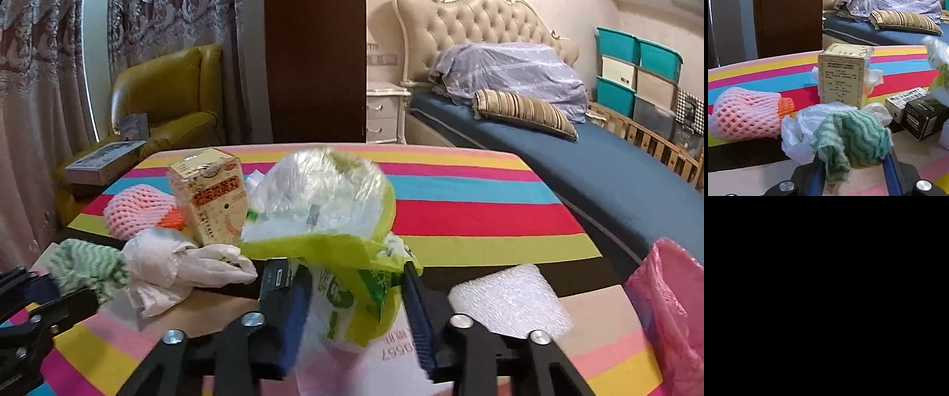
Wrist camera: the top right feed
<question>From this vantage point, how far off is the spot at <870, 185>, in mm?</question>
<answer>I'd say 177 millimetres.</answer>
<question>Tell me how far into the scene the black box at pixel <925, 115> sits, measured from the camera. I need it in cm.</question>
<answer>About 20.7 centimetres.</answer>
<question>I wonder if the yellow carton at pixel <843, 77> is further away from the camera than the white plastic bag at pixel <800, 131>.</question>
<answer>yes</answer>
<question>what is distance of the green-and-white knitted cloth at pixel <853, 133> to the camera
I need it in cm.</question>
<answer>The depth is 10.1 centimetres.</answer>
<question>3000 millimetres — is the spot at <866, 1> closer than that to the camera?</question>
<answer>yes</answer>
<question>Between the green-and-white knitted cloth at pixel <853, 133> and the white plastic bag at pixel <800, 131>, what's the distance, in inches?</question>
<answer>About 3.3 inches.</answer>
